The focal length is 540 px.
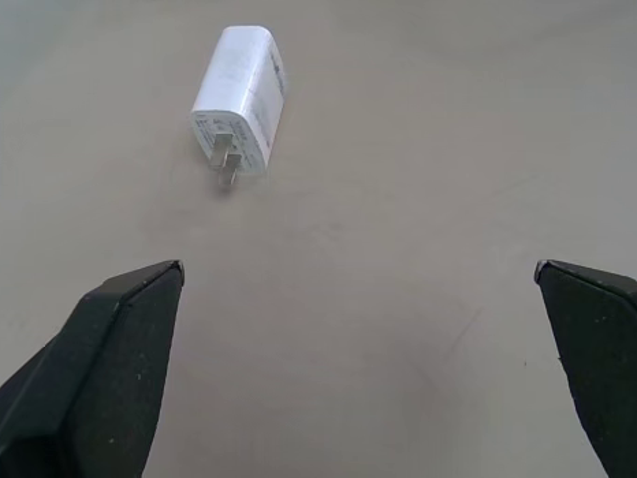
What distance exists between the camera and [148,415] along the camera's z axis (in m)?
0.082

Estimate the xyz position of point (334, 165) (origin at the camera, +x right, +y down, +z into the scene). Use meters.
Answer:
(0.006, -0.027, 0.198)

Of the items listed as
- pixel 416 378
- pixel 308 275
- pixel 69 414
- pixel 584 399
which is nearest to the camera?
pixel 69 414

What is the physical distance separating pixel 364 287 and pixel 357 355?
26 mm

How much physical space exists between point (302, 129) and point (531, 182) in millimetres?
86

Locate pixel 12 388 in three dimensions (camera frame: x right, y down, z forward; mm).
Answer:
(-36, 18, 61)

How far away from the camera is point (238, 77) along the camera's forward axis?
0.600 ft

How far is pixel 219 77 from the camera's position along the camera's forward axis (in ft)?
0.603

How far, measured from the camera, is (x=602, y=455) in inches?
3.19

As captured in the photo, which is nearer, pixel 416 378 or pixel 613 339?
pixel 613 339

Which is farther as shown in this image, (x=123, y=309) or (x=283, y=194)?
(x=283, y=194)

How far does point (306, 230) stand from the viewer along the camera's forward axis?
0.603ft

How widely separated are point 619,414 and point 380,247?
0.102 metres

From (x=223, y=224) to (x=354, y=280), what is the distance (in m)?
0.054

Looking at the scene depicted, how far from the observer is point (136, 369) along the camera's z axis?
0.251ft

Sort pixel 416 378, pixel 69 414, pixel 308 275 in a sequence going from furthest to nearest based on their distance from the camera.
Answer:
pixel 308 275, pixel 416 378, pixel 69 414

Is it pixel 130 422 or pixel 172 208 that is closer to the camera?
pixel 130 422

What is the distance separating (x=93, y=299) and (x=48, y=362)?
0.013 metres

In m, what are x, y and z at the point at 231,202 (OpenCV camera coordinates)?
(-0.032, -0.013, 0.196)

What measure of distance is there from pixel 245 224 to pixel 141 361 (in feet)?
0.369

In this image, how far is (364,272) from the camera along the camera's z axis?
0.552ft

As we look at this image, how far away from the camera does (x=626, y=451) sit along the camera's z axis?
7.5cm

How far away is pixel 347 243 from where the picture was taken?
0.581ft
